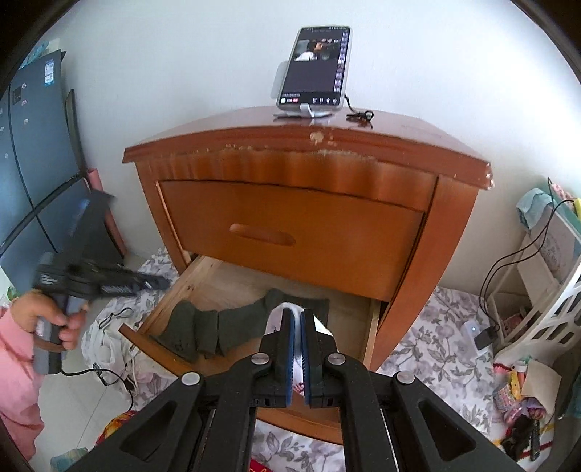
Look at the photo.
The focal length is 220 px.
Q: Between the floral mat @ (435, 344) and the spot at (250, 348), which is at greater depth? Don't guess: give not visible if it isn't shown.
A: The floral mat @ (435, 344).
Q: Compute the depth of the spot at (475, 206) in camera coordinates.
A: 446 mm.
